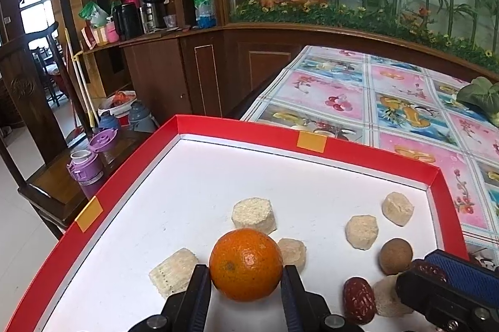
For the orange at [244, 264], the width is 3 centimeters.
